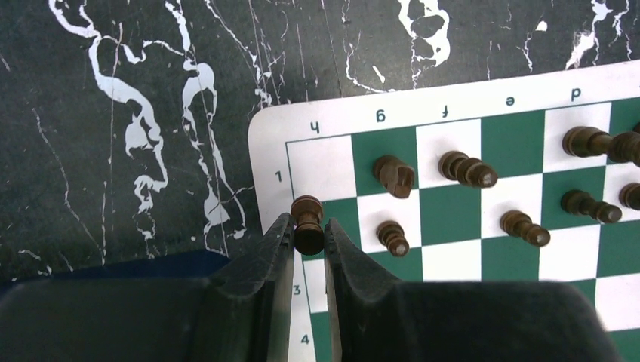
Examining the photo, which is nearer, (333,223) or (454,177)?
(333,223)

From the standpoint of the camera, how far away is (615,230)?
199 millimetres

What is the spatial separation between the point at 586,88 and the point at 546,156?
0.136 feet

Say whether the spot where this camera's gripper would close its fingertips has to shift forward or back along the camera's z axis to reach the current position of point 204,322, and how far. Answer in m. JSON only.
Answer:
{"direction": "back", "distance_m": 0.114}

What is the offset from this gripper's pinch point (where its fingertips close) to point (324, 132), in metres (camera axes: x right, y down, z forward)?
(0.008, -0.047, 0.036)

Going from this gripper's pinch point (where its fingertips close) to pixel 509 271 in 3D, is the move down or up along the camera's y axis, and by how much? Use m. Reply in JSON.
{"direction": "down", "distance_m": 0.037}

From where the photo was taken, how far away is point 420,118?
0.602 ft

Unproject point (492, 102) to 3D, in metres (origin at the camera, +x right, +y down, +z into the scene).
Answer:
(0.100, -0.046, 0.182)

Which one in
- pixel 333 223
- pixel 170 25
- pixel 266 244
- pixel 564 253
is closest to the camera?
pixel 266 244

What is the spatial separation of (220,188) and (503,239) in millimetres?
176

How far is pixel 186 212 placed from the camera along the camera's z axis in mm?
197

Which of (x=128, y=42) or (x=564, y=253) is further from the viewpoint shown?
(x=564, y=253)

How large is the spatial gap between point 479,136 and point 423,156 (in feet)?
0.110

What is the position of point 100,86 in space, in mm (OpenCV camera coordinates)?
(-119, -55, 180)

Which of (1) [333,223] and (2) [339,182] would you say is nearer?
(1) [333,223]

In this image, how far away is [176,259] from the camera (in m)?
0.200

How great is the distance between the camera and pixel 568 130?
0.607 ft

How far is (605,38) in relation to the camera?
0.175 metres

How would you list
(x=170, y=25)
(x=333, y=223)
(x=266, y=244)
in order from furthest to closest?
(x=170, y=25) > (x=333, y=223) > (x=266, y=244)

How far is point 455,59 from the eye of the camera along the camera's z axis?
17.8 cm

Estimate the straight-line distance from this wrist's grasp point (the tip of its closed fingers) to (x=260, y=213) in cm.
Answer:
5.5

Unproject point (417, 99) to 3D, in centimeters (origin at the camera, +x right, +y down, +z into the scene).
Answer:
(5.8, -4.7, 18.1)

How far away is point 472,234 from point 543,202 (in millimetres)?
46

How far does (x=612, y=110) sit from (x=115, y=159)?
287 mm

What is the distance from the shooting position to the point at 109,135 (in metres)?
0.187

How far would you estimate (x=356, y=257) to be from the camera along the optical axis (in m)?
0.094

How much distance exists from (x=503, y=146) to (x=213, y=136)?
0.549 feet
